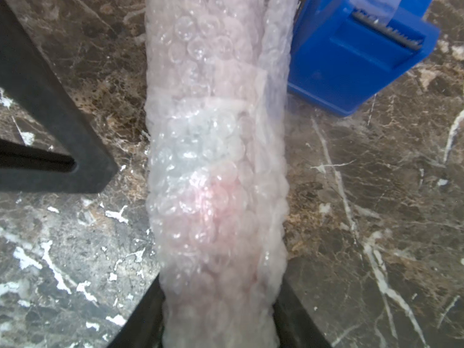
> Along the gripper's pointing direction, how far is the fingertip plane from the blue tape dispenser?
That'd be 4.3 centimetres.
> Tell me which way, left or right, the TCP should go for the blue tape dispenser.
Confirmed: right.
> Where does the bubble wrap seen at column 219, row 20 sit laterally compared with the fingertips?
0.1 centimetres left, more or less.
> Let me know the depth of the bubble wrap.
It's roughly 8.9 centimetres from the lens.
> Need the vertical delta between the gripper's pointing axis and the blue tape dispenser in tool coordinates.
Around 9.3 centimetres up, I think.
